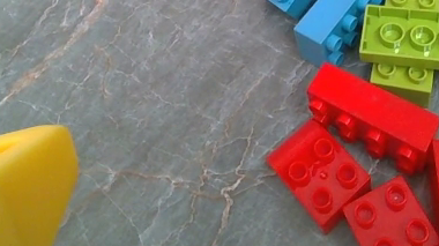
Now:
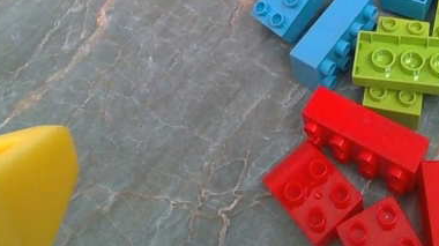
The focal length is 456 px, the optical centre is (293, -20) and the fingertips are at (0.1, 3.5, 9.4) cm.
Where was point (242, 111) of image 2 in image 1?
[245, 88]
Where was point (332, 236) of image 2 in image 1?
[338, 217]
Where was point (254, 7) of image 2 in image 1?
out of view
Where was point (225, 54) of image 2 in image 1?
[228, 30]
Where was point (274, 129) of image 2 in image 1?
[278, 107]
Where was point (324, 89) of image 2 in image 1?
[330, 66]
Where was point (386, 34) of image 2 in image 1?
[395, 8]
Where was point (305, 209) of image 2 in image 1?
[310, 189]
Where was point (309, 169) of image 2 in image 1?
[314, 148]
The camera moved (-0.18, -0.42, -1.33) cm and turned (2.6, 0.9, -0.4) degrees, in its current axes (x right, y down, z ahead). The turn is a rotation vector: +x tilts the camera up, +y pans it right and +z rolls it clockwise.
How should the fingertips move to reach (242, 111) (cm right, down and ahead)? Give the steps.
In image 1: (245, 88)
Lens distortion: small
Without the rotation = (245, 88) rotated by (-2.6, -0.9, 0.4) degrees = (236, 110)
Parallax in x = 236 - 242 = -6 px, too small to triangulate
Estimated depth ≈ 27.9 cm
Right of the camera = (x - centre x) · depth / focal length = (242 - 293) · 27.9 / 456 = -3.1 cm
Down from the camera = (y - centre y) · depth / focal length = (111 - (-20)) · 27.9 / 456 = 8.0 cm
Offset = (right, down, depth) - fingertips = (-3.1, 8.0, 27.9) - (0.1, 3.5, 9.4) = (-3.2, 4.5, 18.5) cm
Between the fingers? no
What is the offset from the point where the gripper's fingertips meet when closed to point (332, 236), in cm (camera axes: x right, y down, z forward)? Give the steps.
In image 1: (338, 217)
Lens distortion: small
Without the rotation = (338, 217) rotated by (-2.6, -0.9, 0.4) degrees = (330, 244)
Parallax in y = 244 - 236 = 8 px, too small to triangulate
Estimated depth ≈ 21.7 cm
Right of the camera = (x - centre x) · depth / focal length = (332 - 293) · 21.7 / 456 = 1.9 cm
Down from the camera = (y - centre y) · depth / focal length = (236 - (-20)) · 21.7 / 456 = 12.2 cm
Offset = (right, down, depth) - fingertips = (1.9, 12.2, 21.7) - (0.1, 3.5, 9.4) = (1.8, 8.7, 12.3) cm
Between the fingers? no
